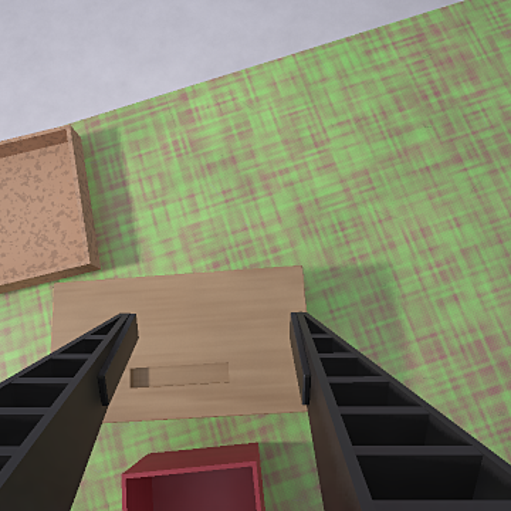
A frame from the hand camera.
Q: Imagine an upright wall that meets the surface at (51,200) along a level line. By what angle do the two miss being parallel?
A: About 90 degrees.
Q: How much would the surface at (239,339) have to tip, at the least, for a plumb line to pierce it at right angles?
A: About 0 degrees.
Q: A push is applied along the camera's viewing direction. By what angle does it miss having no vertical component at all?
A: About 76 degrees.
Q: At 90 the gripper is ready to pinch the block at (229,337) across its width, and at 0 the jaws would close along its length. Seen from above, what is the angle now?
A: About 3 degrees.
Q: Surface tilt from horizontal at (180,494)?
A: About 0 degrees.
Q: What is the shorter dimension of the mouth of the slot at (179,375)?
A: About 1.0 centimeters.
